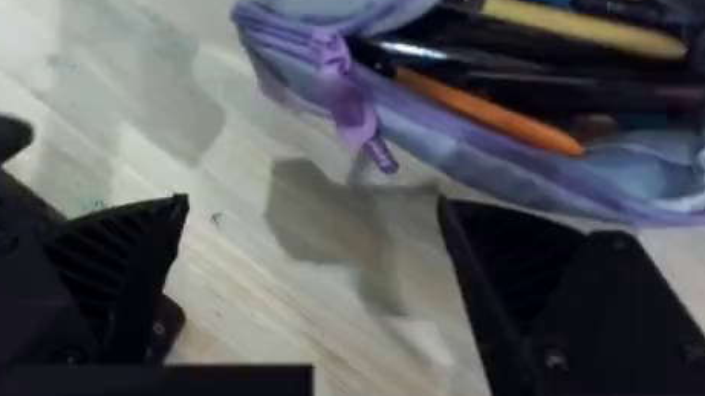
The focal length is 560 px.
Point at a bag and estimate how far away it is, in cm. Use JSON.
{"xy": [652, 176], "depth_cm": 22.3}
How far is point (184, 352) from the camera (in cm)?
36.7
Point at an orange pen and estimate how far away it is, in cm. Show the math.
Pixel: (539, 135)
Edges: (395, 76), (582, 152)
Size in the image = √((582 - 395)² + (152 - 76)²) = 202 px
Physical size ≈ 8.3 cm
Depth = focal length × physical size / size in the image = 560 × 8.3 / 202 = 23.0 cm
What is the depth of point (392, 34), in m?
0.26
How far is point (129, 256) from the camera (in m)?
0.15
